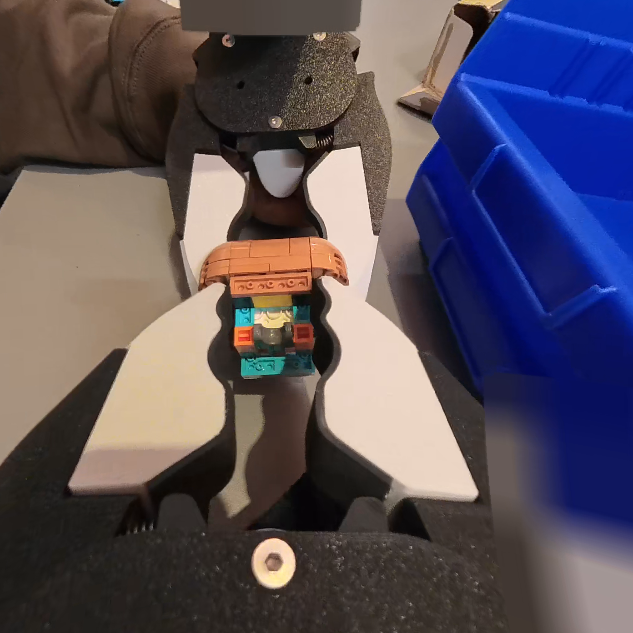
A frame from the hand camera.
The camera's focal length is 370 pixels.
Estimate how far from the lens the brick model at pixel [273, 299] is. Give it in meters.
0.141 meters
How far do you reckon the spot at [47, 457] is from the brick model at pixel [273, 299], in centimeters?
9.1 centimeters
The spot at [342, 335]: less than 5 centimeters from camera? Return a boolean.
false
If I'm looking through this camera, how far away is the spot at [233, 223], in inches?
6.5 inches
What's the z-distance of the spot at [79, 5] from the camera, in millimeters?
221 millimeters
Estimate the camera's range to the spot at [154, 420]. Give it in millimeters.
71 millimeters
